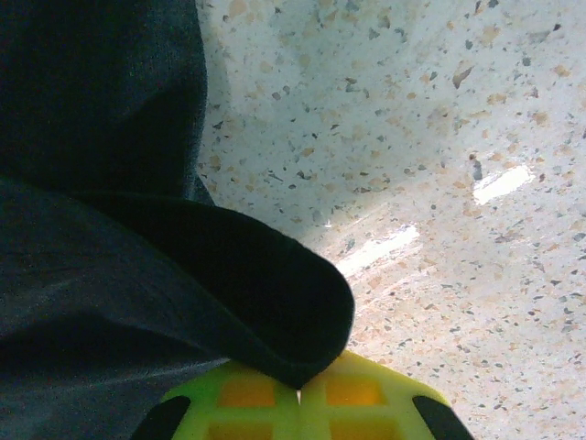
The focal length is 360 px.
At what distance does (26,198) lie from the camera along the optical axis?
10.1cm

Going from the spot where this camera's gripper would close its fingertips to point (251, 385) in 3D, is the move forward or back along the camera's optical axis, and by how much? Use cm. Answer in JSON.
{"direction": "back", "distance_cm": 2.4}

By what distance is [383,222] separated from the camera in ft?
0.355

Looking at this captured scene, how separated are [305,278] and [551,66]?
0.080 m

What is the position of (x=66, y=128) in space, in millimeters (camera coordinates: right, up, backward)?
(-65, 27, -101)

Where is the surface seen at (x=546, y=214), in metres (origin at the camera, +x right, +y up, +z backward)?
(0.071, 0.002, -0.100)

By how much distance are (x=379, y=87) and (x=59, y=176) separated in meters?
0.095

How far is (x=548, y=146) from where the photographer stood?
91 mm

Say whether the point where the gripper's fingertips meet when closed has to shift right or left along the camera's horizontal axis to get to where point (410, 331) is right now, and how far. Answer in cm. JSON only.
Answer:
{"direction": "right", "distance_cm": 4.0}

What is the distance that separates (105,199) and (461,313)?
0.118 metres

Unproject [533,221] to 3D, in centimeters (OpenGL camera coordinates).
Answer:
(6.8, 0.1, -10.1)

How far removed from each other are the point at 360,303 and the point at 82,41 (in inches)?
4.44

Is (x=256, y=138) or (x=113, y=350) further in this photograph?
(x=113, y=350)

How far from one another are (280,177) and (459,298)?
2.79 inches

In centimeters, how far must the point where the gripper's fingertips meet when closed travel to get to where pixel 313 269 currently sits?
2.4

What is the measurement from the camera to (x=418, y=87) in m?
0.089

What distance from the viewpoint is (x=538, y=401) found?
0.136m

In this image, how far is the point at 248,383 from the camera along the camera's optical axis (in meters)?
0.069

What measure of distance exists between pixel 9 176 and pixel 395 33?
115 millimetres

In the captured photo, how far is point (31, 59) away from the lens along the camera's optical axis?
9.4cm

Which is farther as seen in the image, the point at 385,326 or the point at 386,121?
the point at 385,326

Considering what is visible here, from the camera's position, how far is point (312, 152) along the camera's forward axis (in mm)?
101

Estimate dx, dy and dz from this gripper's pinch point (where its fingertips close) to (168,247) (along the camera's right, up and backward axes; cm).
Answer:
(-3.8, 2.8, -0.9)

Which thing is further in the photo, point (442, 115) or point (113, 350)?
point (113, 350)

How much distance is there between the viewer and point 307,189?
0.106m
